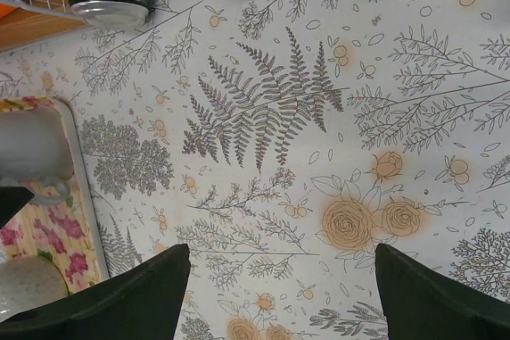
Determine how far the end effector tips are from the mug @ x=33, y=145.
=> Approx. 33.5 cm
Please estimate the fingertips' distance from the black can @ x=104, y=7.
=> Approx. 23.5 cm
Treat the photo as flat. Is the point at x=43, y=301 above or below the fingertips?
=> Below
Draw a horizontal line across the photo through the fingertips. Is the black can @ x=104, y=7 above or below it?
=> Above
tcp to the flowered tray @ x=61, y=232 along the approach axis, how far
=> Approx. 17.8 cm
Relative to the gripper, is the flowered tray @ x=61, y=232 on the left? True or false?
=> True
